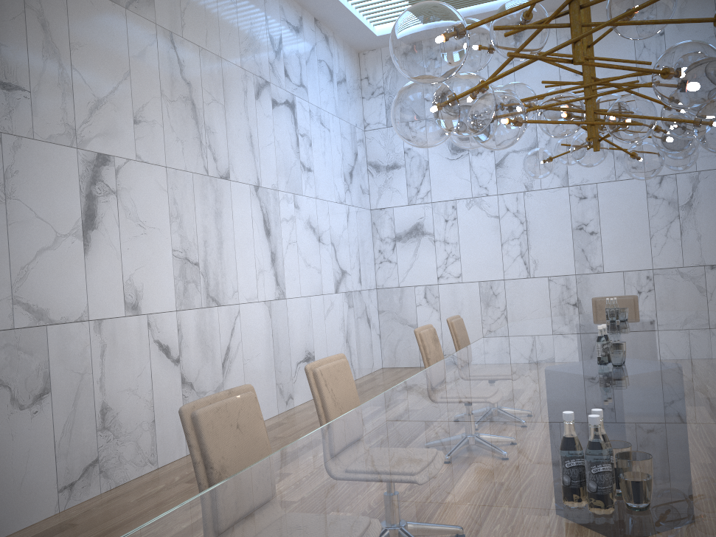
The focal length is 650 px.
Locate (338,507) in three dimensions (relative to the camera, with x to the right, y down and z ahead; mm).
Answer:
(-49, 588, 1603)

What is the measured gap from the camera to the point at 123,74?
5277 mm

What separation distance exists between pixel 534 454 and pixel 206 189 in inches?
193

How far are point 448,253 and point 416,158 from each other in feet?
5.05

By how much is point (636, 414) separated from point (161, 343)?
4076mm

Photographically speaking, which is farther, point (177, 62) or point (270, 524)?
point (177, 62)

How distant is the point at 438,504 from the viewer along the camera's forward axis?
61.8 inches

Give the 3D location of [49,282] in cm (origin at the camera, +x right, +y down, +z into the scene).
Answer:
(-208, 10, 443)

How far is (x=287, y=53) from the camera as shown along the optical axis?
26.3 ft

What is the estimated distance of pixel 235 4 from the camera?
6.98 meters

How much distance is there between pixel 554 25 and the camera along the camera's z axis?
8.23ft

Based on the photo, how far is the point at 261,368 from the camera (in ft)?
22.6

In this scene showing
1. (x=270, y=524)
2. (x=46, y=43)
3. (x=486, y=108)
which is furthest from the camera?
(x=46, y=43)

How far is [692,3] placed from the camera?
8.61 meters

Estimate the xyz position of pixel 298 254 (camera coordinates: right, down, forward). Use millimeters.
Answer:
(-719, -173, 7887)

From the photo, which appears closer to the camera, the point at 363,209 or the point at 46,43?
the point at 46,43

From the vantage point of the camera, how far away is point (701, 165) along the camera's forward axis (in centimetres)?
859

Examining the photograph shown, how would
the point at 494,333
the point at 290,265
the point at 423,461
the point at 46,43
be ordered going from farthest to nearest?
the point at 290,265 → the point at 494,333 → the point at 46,43 → the point at 423,461

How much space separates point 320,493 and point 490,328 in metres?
8.18

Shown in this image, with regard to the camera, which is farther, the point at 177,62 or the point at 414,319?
the point at 414,319

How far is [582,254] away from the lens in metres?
9.15

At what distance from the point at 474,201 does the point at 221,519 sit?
854 centimetres

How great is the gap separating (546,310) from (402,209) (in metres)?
2.64
